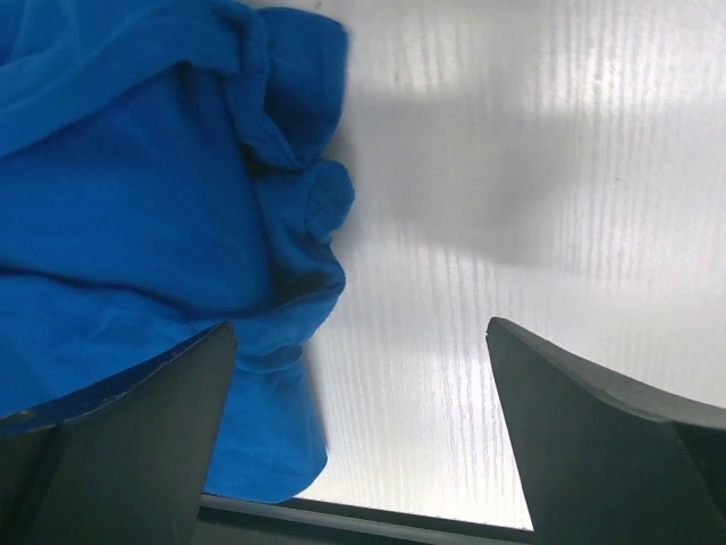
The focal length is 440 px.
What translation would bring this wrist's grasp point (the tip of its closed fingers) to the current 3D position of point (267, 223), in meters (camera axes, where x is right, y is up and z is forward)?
(-0.038, 0.037, 0.021)

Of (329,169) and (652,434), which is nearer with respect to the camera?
(652,434)

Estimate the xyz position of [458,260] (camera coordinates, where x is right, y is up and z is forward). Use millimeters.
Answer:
(38, 5, 181)

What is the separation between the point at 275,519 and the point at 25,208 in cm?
23.8

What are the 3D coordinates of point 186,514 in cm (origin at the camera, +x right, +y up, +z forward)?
(-4.5, -6.0, 10.6)

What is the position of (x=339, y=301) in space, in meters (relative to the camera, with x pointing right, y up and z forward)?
(-0.013, -0.013, 0.205)

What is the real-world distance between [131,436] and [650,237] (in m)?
0.175

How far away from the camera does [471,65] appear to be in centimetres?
15.2

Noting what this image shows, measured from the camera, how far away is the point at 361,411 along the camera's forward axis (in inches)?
8.97

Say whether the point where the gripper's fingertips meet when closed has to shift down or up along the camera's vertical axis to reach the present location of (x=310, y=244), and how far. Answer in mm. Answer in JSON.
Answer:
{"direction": "up", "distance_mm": 29}

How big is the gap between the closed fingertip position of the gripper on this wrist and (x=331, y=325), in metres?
0.065

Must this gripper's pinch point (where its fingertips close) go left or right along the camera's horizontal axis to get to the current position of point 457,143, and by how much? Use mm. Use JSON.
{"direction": "right", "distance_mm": 35}

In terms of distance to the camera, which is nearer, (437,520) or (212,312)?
(212,312)

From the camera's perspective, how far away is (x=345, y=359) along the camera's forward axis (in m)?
0.217

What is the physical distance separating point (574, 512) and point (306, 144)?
141 mm

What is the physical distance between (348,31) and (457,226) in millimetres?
83

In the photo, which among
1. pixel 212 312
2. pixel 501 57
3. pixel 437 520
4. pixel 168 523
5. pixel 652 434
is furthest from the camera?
pixel 437 520

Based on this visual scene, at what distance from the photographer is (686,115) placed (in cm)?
14.2

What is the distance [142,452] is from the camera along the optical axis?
0.282 ft

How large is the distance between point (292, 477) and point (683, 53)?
0.237 m

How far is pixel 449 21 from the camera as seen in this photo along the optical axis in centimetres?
14.8

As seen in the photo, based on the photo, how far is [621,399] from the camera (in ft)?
0.257

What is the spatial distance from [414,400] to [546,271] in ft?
0.296

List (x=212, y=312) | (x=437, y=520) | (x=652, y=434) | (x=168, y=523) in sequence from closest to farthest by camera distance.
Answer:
(x=652, y=434)
(x=168, y=523)
(x=212, y=312)
(x=437, y=520)

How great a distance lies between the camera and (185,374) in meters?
0.107

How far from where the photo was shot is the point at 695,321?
0.558 feet

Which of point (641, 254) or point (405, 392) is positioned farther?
point (405, 392)
